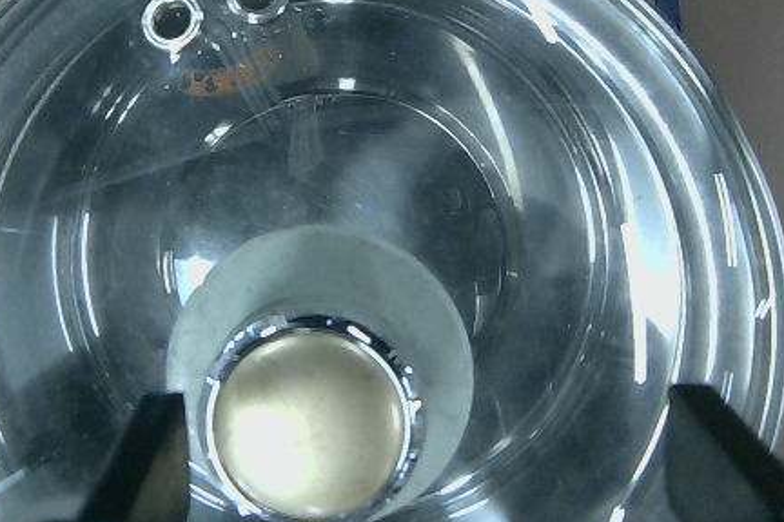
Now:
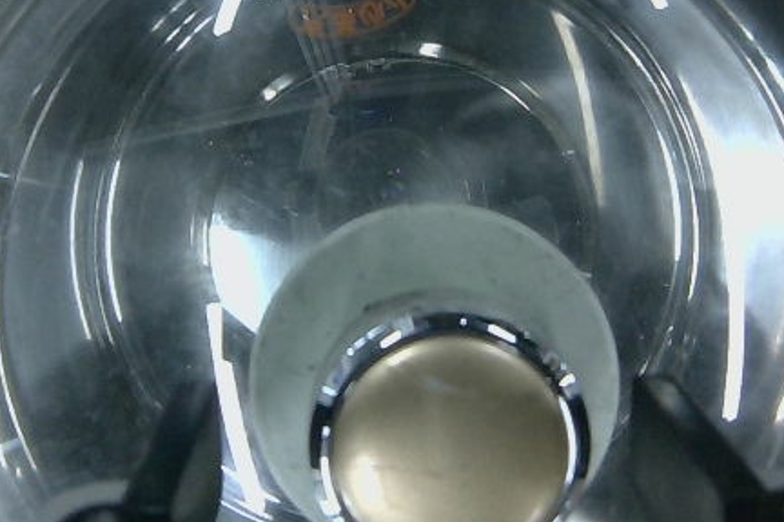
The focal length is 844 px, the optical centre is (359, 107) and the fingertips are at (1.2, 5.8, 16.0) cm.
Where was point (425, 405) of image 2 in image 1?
[286, 389]
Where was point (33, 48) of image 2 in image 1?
out of view
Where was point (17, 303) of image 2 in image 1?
out of view
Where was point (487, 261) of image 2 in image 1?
[351, 270]
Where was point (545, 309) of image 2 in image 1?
[403, 305]
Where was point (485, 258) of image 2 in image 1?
[349, 267]
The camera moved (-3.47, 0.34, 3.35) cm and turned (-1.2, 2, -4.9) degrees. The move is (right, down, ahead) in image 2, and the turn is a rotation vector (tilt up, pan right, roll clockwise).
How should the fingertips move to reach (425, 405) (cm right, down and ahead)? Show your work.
Same point in image 1: (286, 389)
Lens distortion: small
With the camera's turn undone = (286, 389) rotated by (1.2, -2, 4.9) degrees = (234, 362)
Disparity in x = 234 - 425 = -191 px
Pixels from centre = 234 - 359 = -125 px
Depth = (focal length * move right - pixels from centre * move ahead) / disparity = (844 * (-3.47) - (-125) * 3.35) / (-191) = (-2928.68 - (-418.75)) / (-191) = -2509.93 / (-191) = 13.1 cm
Right of the camera = (x - centre x) * depth / focal length = (425 - 359) * 13.1 / 844 = 1.0 cm
Down from the camera = (y - centre y) * depth / focal length = (405 - 107) * 13.1 / 844 = 4.6 cm
Offset = (right, down, depth) - fingertips = (1.0, 4.6, 13.1) - (1.2, 5.8, 16.0) = (-0.2, -1.2, -2.9) cm
Between the fingers? maybe
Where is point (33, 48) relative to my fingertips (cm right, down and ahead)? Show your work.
Same point in image 1: out of view, so can't triangulate
Estimated depth ≈ 19.0 cm
Right of the camera = (x - centre x) * depth / focal length = (33 - 359) * 19.0 / 844 = -7.3 cm
Down from the camera = (y - centre y) * depth / focal length = (48 - 107) * 19.0 / 844 = -1.3 cm
Offset = (right, down, depth) - fingertips = (-7.3, -1.3, 19.0) - (1.2, 5.8, 16.0) = (-8.5, -7.1, 3.0) cm
Between the fingers? no
